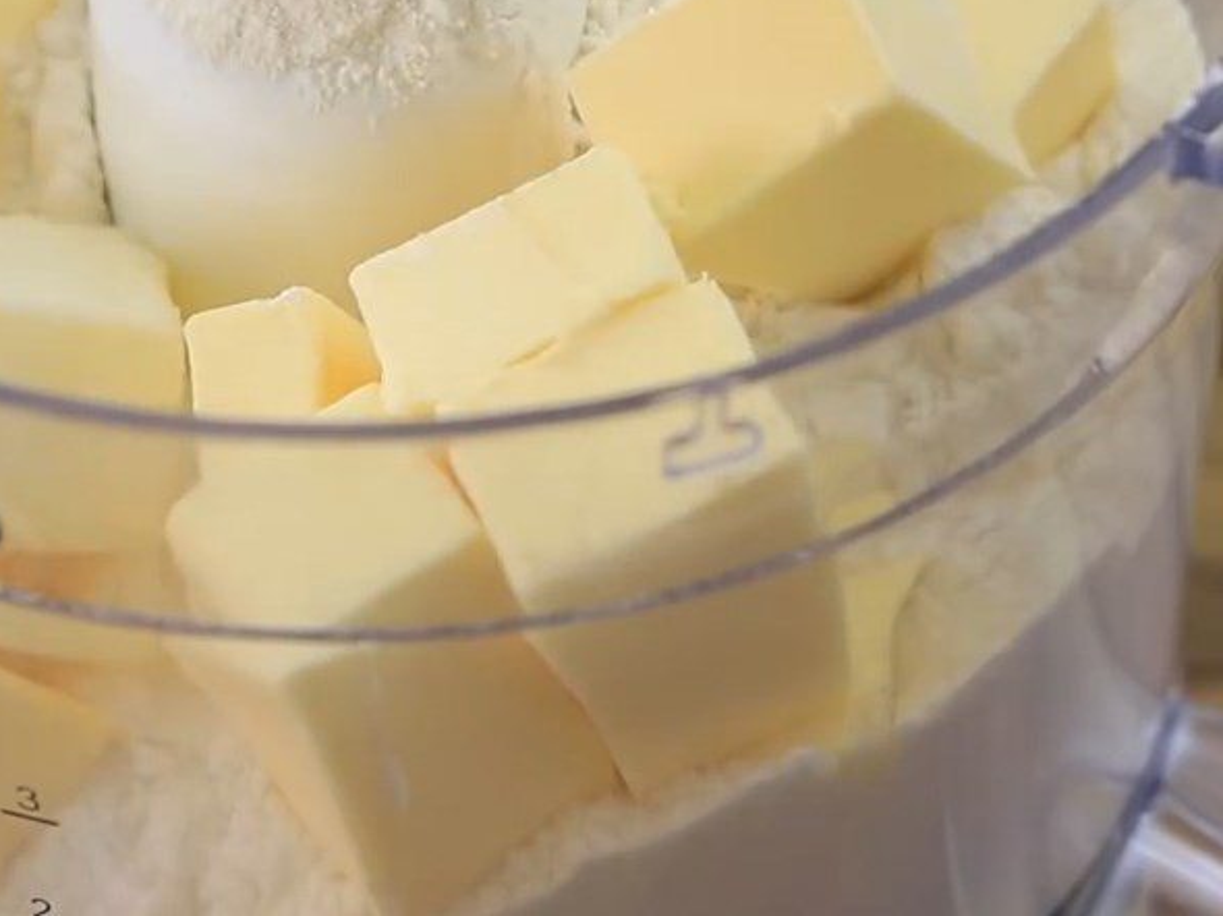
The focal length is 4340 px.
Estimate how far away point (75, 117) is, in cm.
47.5
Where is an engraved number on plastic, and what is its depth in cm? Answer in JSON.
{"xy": [709, 438], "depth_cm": 38.8}
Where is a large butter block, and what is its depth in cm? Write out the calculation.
Location: (664, 544)
Opposite edges: (585, 332), (743, 755)
Apparent span = √((743 − 585)² + (755 − 332)²) = 452 px
Actual span ≈ 4.1 cm
Distance = focal length × actual span ÷ apparent span = 4340 × 4.1 ÷ 452 = 39.4 cm
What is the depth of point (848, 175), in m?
0.430
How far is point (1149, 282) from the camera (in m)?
0.431
